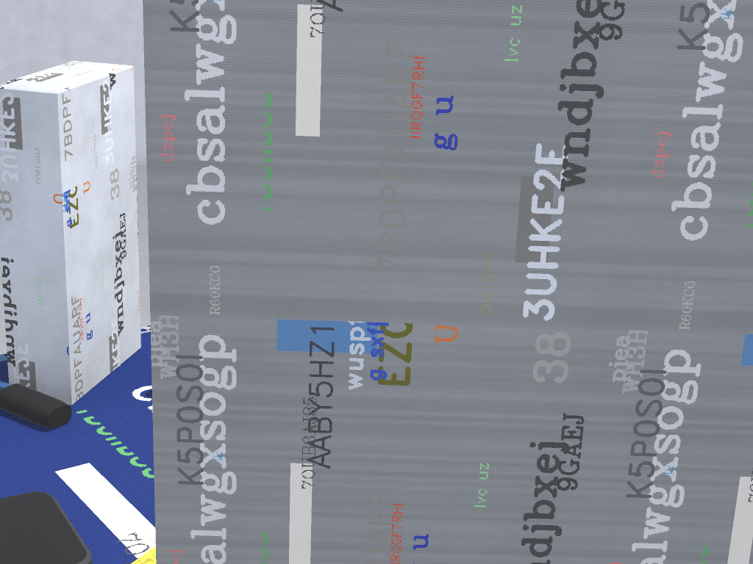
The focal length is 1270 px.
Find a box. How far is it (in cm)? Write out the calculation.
Location: (69, 226)
Opposite edges: (64, 64), (73, 403)
Span in the image = sqrt((73 - 64)**2 + (403 - 64)**2) = 339 px
Actual span ~ 18.7 cm
Distance = focal length * actual span / span in the image = 1270 * 18.7 / 339 = 70.1 cm
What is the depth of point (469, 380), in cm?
29.6
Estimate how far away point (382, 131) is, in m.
0.277
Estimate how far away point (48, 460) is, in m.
0.633
